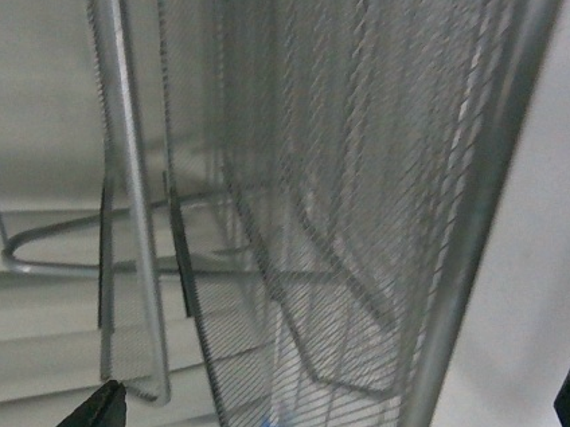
[INFO] the point at column 495, row 390 range from camera: 0.253 m.
[INFO] the point at column 0, row 67 vs the point at column 519, row 357 farther: The point at column 0, row 67.
[INFO] farthest of the point at column 41, row 163 and the point at column 135, row 159: The point at column 41, row 163.
[INFO] the point at column 42, row 79 observed depth: 0.473 m.
[INFO] the point at column 3, row 298 depth: 0.548 m.
[INFO] the point at column 495, row 390 to the point at column 519, row 357 dist: 0.027 m.
